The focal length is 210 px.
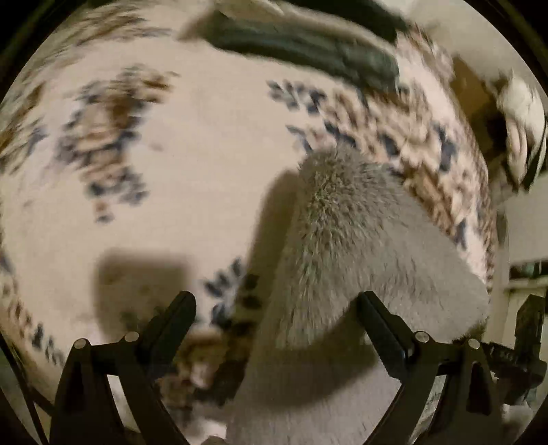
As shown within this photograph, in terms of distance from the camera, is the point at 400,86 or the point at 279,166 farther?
the point at 400,86

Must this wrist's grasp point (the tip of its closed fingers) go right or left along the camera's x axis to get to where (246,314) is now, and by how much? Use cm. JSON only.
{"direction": "left", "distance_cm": 2.6}

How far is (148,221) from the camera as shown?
167 mm

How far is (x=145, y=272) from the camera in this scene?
159 millimetres

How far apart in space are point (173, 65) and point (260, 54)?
0.427 ft

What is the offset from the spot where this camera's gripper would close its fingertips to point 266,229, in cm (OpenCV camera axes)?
(-0.8, -3.7, 6.0)

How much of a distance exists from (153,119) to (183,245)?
0.15 m

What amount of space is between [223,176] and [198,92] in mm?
122

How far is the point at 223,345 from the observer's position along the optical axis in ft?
0.54

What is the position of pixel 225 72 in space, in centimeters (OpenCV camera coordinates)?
(-6.7, -21.0, 21.1)

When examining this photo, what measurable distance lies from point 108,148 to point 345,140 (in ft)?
0.91

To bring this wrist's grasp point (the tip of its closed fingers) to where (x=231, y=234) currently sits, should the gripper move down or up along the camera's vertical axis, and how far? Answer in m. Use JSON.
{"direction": "up", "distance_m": 0.032}

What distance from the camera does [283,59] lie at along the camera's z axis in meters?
0.24

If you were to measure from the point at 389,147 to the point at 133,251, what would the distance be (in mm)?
332

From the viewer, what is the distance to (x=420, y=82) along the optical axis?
339 mm

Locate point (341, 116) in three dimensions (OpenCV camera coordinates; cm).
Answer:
(8.7, -15.2, 23.7)

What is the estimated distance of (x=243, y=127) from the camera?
202 mm

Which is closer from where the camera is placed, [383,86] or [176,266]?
[176,266]

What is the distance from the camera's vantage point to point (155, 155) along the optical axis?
0.578 ft

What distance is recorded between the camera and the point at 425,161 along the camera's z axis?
265mm

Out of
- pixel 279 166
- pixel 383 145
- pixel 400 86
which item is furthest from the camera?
pixel 400 86

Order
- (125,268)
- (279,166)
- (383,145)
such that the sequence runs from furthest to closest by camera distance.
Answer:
(383,145), (279,166), (125,268)

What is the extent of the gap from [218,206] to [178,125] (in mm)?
104

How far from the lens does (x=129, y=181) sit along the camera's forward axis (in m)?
0.17

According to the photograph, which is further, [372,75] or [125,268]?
[372,75]

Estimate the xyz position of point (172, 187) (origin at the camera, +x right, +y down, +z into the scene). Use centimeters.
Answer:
(-9.6, -4.2, 17.6)

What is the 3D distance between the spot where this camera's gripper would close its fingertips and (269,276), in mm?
55
